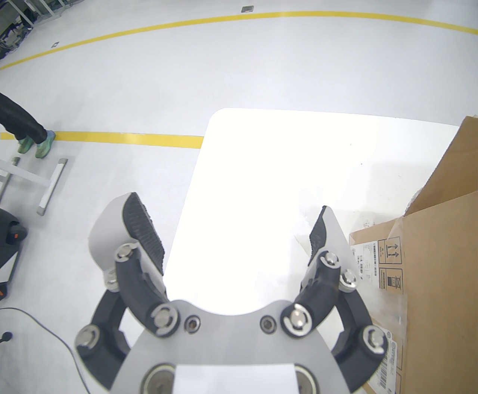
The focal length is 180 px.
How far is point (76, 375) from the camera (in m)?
0.880
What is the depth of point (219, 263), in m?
0.379
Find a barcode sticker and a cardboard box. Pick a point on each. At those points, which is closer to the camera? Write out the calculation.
Barcode sticker: at (364, 252), depth ~ 28.5 cm
Cardboard box: at (425, 255), depth ~ 15.1 cm
Depths: 15.1 < 28.5
Closer: cardboard box
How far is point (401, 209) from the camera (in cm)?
35.1
